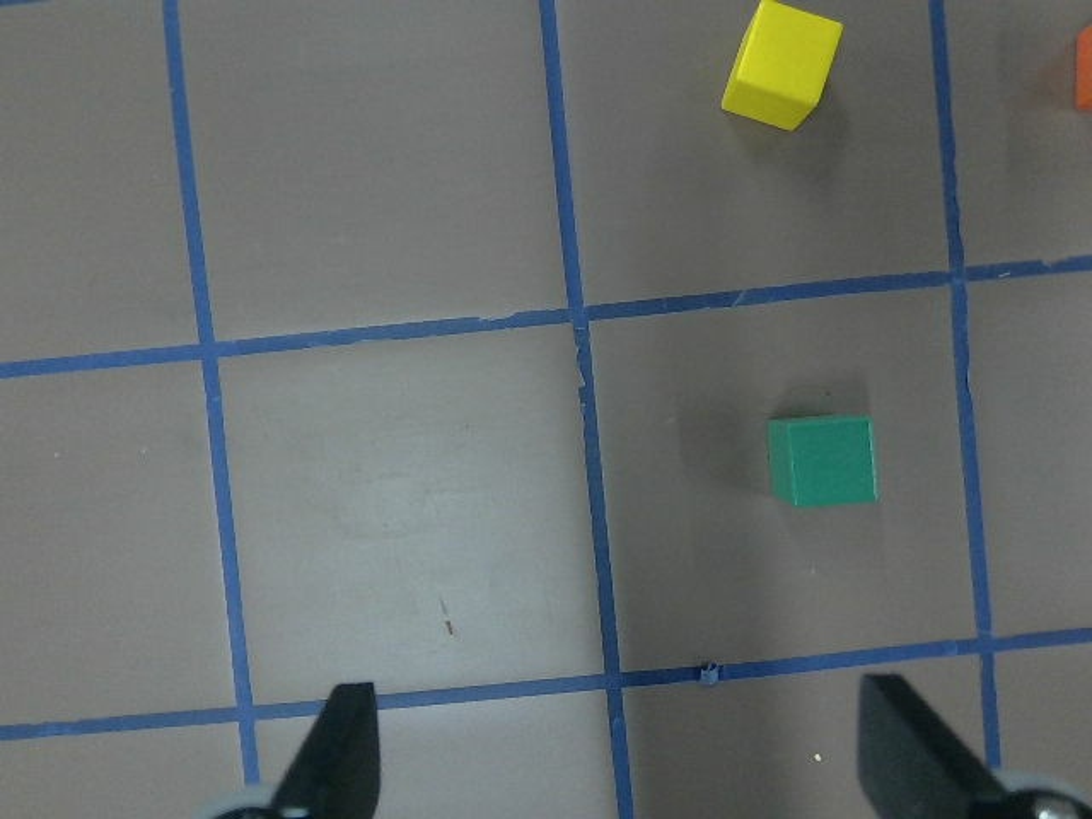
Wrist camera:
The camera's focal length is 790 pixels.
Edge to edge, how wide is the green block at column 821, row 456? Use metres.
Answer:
Around 0.059 metres, I'd say.
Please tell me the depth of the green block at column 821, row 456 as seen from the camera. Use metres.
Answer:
Maybe 0.454 metres.
